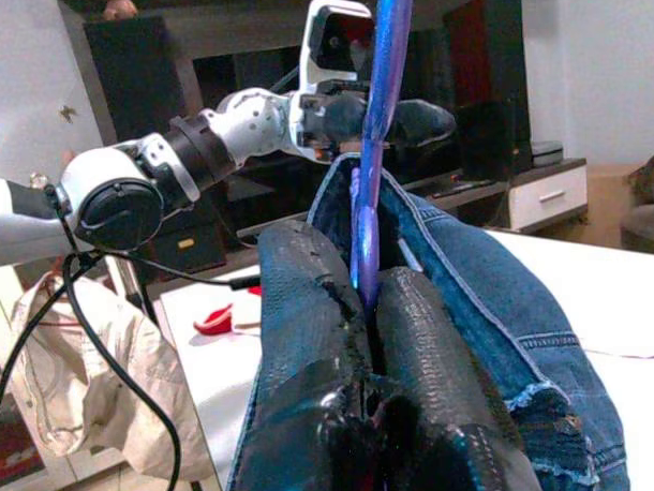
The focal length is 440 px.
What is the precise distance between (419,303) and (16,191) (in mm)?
341

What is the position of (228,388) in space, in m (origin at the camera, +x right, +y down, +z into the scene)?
(-0.125, 0.182, 0.549)

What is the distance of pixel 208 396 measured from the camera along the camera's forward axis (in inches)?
21.31

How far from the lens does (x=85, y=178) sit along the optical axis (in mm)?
314

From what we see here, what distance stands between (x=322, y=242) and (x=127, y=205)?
0.278m

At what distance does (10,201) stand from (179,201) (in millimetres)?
113

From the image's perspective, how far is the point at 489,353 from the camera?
0.306 feet

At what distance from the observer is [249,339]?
684mm

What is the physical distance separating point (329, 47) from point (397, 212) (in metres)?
0.228

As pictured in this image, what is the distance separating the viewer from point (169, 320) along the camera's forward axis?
0.848 metres

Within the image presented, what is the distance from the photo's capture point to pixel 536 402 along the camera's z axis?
0.081 m

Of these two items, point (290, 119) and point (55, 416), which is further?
point (55, 416)

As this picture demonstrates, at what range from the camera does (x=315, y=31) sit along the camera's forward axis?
0.960ft

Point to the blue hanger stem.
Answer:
(388, 49)

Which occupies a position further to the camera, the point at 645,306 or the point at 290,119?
the point at 645,306

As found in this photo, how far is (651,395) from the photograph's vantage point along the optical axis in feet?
1.320

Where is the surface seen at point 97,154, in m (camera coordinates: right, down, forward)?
(-0.177, -0.070, 0.329)

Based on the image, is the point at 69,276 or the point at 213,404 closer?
the point at 69,276
